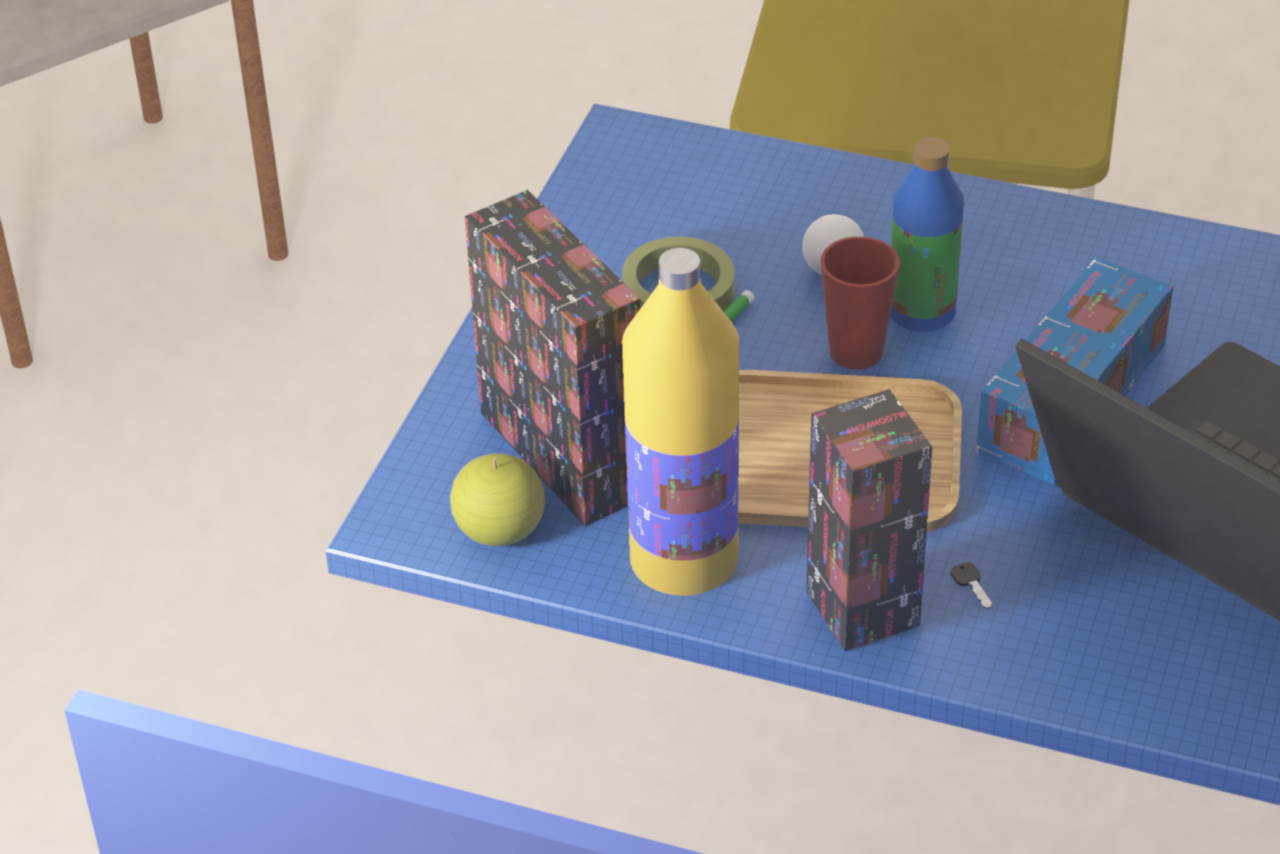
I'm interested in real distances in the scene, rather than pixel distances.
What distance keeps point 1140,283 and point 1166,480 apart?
31.3 centimetres

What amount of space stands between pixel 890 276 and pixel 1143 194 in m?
1.577

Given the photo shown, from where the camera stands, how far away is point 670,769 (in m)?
3.102

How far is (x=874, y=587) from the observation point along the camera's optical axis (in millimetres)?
2138

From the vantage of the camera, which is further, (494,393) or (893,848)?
(893,848)

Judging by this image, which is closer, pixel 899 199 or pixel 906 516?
pixel 906 516

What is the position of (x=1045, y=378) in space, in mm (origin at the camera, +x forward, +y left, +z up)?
(2123, -310, 37)

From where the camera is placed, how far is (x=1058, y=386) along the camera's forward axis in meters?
2.118

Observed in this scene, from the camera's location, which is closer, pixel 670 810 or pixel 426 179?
pixel 670 810

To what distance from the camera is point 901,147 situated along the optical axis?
10.406 feet

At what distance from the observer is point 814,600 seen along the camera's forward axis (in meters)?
2.208

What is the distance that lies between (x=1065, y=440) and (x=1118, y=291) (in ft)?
0.758

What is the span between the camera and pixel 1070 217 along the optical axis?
8.410ft

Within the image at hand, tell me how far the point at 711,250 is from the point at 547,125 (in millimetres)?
1517

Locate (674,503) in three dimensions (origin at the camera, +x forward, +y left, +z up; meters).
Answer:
(2.153, -0.027, -0.059)

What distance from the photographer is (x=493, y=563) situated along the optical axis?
2254 millimetres

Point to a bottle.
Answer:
[682,433]

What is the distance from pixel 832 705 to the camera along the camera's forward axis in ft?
10.387

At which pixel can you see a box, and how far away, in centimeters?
(867, 518), 208.2 centimeters
